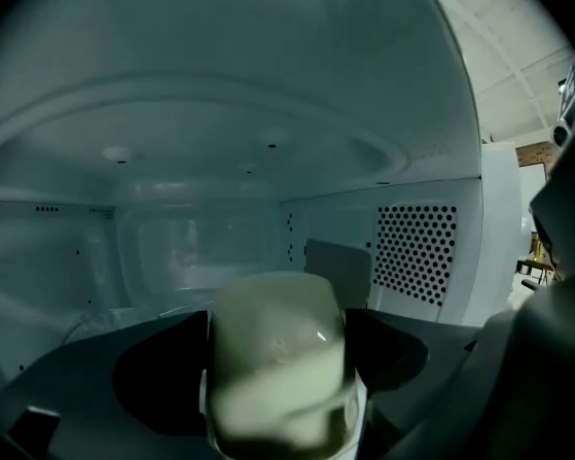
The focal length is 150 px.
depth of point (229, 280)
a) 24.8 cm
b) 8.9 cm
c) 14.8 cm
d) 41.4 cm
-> a) 24.8 cm
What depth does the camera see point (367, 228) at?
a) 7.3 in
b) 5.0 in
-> b) 5.0 in
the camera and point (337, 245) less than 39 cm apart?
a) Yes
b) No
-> a) Yes
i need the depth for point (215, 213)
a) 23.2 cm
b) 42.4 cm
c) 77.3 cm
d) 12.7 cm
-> a) 23.2 cm
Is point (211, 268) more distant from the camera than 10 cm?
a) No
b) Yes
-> b) Yes
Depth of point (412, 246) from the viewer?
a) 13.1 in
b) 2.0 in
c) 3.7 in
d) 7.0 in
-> c) 3.7 in
